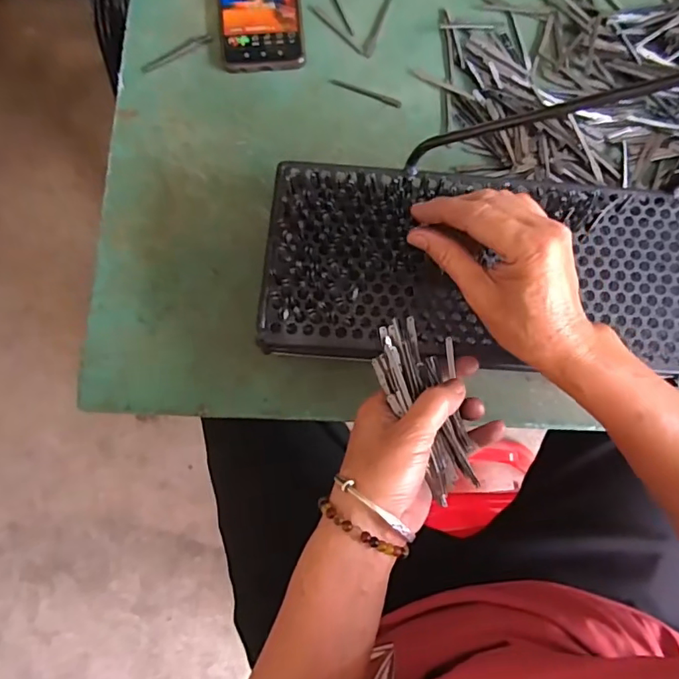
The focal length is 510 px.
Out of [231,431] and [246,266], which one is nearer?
[246,266]

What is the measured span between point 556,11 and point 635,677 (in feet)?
1.783

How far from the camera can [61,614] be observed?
105.5cm

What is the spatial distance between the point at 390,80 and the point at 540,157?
0.520ft

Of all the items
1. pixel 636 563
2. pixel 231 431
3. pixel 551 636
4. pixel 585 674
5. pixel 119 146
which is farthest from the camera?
pixel 231 431

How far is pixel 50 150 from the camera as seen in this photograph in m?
1.066

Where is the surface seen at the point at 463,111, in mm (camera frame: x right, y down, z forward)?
(116, -210, 463)

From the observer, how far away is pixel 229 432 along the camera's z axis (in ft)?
1.787

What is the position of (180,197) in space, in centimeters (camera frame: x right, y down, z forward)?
(-13.8, -12.6, 47.0)

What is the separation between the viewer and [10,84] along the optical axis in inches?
47.05

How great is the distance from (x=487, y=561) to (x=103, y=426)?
0.833m

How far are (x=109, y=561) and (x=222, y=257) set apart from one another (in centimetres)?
87.1

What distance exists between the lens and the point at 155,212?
1.530 feet

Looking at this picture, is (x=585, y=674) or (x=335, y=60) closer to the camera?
(x=585, y=674)

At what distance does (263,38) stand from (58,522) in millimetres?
950

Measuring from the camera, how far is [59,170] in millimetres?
1070

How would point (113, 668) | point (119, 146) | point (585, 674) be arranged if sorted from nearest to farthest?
1. point (585, 674)
2. point (119, 146)
3. point (113, 668)

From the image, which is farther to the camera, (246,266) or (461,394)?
(246,266)

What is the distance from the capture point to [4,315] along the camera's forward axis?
1110 millimetres

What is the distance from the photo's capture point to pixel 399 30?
48.8 centimetres

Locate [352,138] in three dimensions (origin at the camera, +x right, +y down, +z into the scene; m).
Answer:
(0.014, -0.186, 0.475)

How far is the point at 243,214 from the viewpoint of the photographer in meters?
0.465

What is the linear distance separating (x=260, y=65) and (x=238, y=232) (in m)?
0.160
